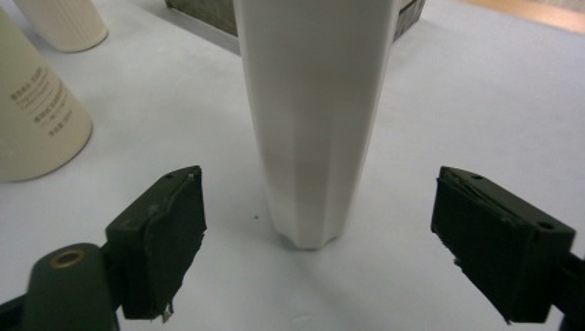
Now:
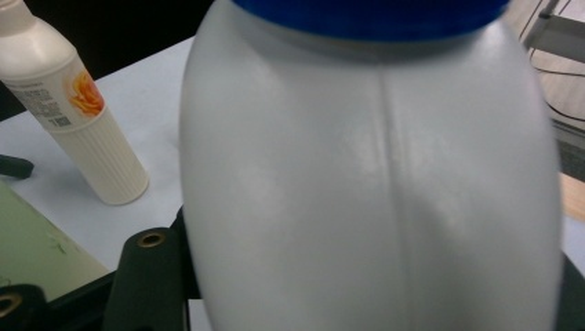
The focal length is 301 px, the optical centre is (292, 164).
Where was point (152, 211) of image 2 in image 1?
[112, 55]
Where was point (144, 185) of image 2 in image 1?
[102, 32]
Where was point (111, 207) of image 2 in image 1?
[67, 55]
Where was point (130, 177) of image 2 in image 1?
[82, 14]
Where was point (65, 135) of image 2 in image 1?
out of view
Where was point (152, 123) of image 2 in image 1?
out of view
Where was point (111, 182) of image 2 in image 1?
[59, 15]
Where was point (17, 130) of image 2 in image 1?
out of view
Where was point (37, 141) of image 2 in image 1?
out of view
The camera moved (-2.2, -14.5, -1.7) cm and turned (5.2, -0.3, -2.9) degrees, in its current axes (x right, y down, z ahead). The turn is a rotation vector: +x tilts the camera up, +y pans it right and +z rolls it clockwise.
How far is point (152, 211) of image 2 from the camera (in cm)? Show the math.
Match in image 1: (112, 55)
Lens distortion: small
With the camera's turn undone = (112, 55) rotated by (-5.2, 0.3, 2.9) degrees = (124, 77)
Disparity in y = 77 − 211 = -134 px
Pixels from centre = 77 − 164 = -87 px
Depth = (focal length × move down − pixels from centre × move ahead) ÷ disparity = (301 × (-14.5) − (-87) × (-1.7)) ÷ (-134) = (-4364.5 − 147.9) ÷ (-134) = -4512.4 ÷ (-134) = 33.7 cm
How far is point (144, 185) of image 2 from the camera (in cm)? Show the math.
Match in image 1: (102, 32)
Lens distortion: small
With the camera's turn undone = (102, 32) rotated by (-5.2, 0.3, 2.9) degrees = (117, 55)
Disparity in y = 55 − 185 = -130 px
Pixels from centre = 55 − 164 = -109 px
Depth = (focal length × move down − pixels from centre × move ahead) ÷ disparity = (301 × (-14.5) − (-109) × (-1.7)) ÷ (-130) = (-4364.5 − 185.3) ÷ (-130) = -4549.8 ÷ (-130) = 35.0 cm
